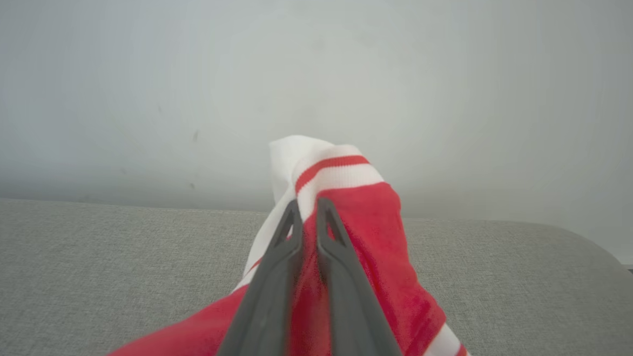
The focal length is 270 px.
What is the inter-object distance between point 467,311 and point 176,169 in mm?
371

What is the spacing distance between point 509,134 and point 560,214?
23.1cm

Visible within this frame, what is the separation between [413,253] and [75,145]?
0.430 meters

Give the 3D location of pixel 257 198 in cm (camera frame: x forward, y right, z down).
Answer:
(40.0, -8.9, 3.2)

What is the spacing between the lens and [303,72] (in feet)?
0.944

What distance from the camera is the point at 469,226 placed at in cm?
25.3

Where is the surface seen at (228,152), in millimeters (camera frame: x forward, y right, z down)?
(350, -115, -33)

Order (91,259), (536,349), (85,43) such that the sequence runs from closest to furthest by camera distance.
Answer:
(536,349) → (91,259) → (85,43)

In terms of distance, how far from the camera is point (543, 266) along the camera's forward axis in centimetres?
21.5

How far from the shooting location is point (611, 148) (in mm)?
337

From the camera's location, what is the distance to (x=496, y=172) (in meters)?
0.366

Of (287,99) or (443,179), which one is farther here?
(443,179)

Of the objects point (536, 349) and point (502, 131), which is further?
point (502, 131)

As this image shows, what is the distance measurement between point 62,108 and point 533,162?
0.600 metres

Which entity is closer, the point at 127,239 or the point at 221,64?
the point at 127,239

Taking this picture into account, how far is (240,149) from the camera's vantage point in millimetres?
348

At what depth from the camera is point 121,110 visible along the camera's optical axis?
0.315 m

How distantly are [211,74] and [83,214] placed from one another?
0.188 meters

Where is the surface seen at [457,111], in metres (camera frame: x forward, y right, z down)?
(0.312, 0.164, -0.077)

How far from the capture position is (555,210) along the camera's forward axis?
0.418m

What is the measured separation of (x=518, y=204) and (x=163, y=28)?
517mm

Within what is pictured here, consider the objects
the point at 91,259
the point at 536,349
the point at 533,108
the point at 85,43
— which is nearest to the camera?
the point at 536,349

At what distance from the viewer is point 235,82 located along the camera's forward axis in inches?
11.59
